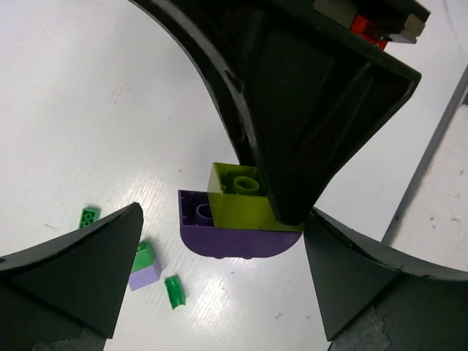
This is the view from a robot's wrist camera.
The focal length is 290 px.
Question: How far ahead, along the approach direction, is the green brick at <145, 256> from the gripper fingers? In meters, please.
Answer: 0.050 meters.

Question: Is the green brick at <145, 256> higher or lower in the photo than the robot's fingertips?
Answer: Lower.

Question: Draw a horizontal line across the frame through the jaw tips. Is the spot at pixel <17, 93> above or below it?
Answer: Above.

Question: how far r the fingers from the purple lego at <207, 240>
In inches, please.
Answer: 0.7 inches.

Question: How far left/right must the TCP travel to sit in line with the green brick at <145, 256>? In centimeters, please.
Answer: Left 9.1 centimeters.

